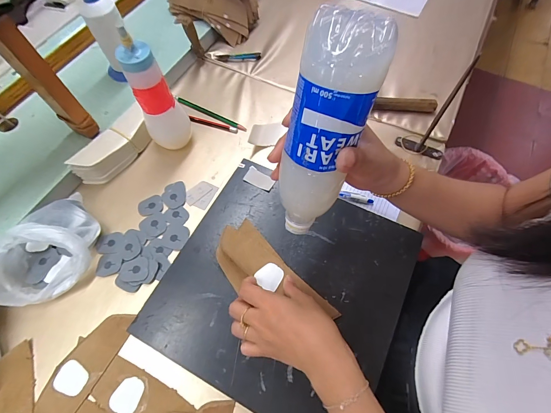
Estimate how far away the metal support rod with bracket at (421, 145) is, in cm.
45.0
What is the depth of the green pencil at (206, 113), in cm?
56.1
